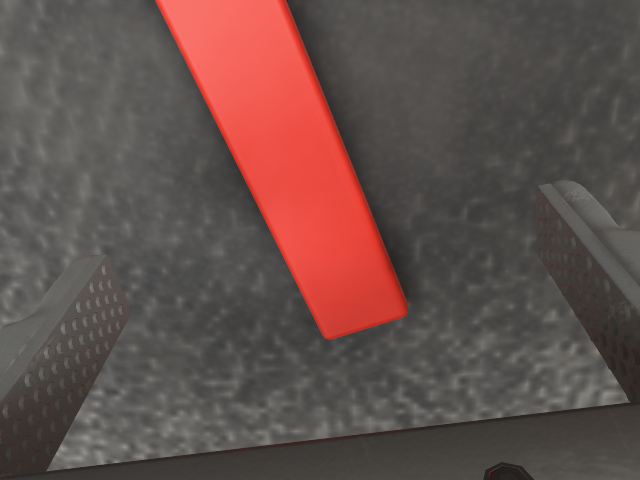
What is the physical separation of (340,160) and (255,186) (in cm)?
2.7

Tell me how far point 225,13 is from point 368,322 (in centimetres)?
10.8

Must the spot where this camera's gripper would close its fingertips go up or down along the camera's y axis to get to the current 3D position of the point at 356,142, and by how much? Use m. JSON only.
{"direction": "up", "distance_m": 0.034}

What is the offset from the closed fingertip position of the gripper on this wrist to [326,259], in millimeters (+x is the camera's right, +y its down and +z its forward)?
(2, 3, 35)

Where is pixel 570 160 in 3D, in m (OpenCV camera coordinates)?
(0.078, -0.025, 0.180)

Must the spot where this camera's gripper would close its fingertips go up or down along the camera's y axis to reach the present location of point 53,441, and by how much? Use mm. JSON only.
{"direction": "down", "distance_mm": 38}

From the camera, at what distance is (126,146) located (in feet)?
0.596

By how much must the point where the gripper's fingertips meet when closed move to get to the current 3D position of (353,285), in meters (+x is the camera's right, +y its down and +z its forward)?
(0.011, 0.012, 0.040)

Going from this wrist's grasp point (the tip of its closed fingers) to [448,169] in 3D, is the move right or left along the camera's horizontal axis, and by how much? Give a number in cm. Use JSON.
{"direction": "right", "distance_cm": 4.1}

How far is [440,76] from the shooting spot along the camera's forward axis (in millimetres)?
169

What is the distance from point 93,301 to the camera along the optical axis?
0.465 ft

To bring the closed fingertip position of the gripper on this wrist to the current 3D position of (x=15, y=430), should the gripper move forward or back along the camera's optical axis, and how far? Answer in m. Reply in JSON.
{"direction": "back", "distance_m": 0.046}

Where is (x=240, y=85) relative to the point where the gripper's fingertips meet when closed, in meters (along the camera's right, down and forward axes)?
(-0.022, -0.047, 0.009)

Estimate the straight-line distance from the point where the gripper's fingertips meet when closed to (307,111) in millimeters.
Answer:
42

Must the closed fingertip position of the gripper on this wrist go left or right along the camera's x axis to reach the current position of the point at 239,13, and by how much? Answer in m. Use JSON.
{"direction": "left", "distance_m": 0.021}

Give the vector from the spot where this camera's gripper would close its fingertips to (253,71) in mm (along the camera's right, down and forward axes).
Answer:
(-18, -50, 7)

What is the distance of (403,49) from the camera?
0.166m

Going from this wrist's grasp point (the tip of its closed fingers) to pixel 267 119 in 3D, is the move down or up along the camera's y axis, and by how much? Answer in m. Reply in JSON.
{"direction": "up", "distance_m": 0.038}

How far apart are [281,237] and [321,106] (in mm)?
44

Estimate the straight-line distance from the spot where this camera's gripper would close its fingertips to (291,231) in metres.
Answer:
0.032
